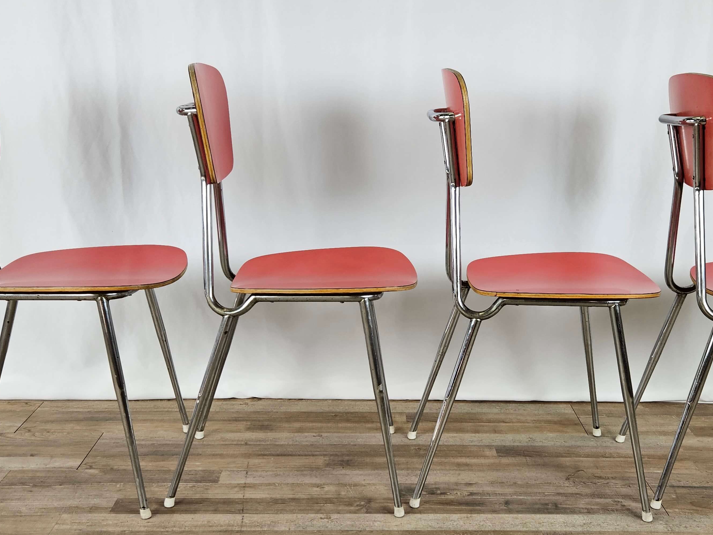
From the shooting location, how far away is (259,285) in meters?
1.55

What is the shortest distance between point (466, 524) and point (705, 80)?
41.0 inches

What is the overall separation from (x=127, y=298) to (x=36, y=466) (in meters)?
0.60

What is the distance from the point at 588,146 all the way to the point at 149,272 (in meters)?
1.29

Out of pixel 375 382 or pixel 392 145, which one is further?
pixel 392 145

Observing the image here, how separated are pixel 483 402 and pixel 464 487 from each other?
0.55 m

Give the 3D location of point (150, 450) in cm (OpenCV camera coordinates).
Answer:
(-54, 48, 198)

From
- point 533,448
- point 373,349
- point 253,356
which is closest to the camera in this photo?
point 373,349

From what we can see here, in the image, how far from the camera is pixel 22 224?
2.26 metres

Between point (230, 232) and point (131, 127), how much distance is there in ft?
1.38

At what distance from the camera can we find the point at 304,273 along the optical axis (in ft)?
5.38

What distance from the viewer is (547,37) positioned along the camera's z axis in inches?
81.2

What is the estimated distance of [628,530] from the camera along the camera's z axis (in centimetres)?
154

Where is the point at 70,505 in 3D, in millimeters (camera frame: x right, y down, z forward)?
(-639, 533, 1702)

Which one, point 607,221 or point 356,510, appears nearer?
point 356,510

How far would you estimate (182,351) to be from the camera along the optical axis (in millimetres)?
2321

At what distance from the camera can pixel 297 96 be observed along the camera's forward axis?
7.04 feet

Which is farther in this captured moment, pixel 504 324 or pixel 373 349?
pixel 504 324

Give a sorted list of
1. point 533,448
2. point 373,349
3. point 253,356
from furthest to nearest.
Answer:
1. point 253,356
2. point 533,448
3. point 373,349

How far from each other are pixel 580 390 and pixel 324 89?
1.21 m

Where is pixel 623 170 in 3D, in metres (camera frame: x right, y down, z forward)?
(0.80, -0.29, 2.13)

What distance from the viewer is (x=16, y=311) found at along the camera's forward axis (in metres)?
2.27

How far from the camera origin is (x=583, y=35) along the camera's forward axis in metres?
2.06
